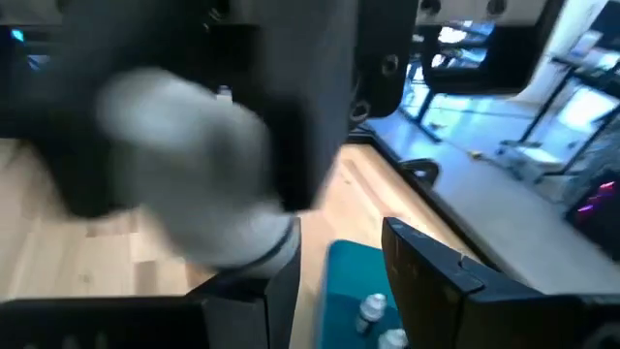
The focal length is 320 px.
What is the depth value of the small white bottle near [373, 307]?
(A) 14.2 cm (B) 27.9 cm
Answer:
(B)
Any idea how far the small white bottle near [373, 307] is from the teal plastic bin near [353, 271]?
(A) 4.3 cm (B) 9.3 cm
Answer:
(A)
